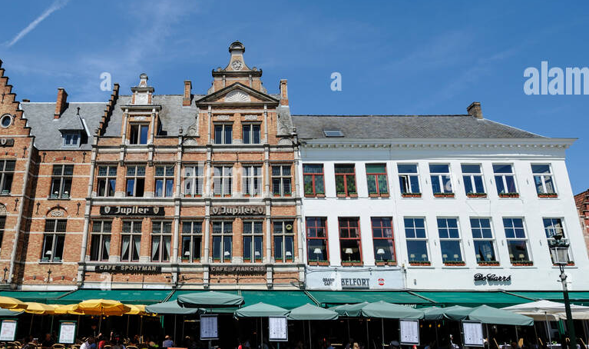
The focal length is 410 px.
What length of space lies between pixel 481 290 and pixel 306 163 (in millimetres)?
11580

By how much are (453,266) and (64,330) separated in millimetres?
19777

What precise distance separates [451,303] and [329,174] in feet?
30.4

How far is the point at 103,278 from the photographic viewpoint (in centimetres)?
2084

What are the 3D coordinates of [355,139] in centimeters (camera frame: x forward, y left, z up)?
(2520, -332, 195)

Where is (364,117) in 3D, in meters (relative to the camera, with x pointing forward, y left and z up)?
(30.35, -4.58, 3.87)

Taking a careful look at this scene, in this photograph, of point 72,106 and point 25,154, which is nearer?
point 25,154

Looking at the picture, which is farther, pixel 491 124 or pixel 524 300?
pixel 491 124

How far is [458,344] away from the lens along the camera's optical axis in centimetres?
2219

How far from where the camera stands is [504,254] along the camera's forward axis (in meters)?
24.4

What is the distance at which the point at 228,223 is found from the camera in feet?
75.1

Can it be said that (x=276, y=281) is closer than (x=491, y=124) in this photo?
Yes

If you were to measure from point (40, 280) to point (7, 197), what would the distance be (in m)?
5.44

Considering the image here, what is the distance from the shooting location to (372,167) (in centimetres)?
2553

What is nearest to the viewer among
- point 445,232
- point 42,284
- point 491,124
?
point 42,284

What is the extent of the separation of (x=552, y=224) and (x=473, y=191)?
4.51 metres

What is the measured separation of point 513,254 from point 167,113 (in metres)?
22.5

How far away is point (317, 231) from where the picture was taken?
23.3 m

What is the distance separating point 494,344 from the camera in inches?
887

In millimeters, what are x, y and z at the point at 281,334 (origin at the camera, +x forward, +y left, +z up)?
(15135, 528, -6101)

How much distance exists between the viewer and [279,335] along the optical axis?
1511 cm

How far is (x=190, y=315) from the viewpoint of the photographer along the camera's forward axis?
20.5m

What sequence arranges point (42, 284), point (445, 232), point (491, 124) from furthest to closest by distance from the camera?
point (491, 124) → point (445, 232) → point (42, 284)
